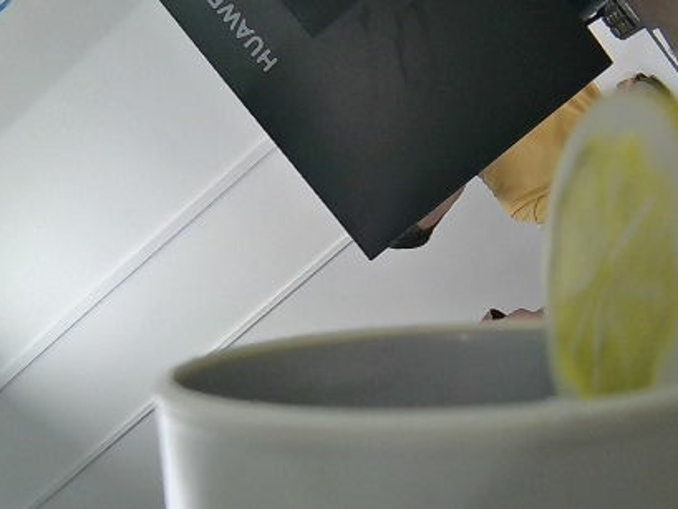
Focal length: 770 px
### Compute the depth of the spot at pixel x=284, y=496 in camera coordinates. In m, please.
Around 0.10 m.

### If I'm looking through this camera, how far away is the spot at pixel x=183, y=231, in m?
Somewhere near 2.70 m.

### The spot at pixel x=17, y=234: how much farther than the spot at pixel x=428, y=45, in m?
1.89 m, approximately.

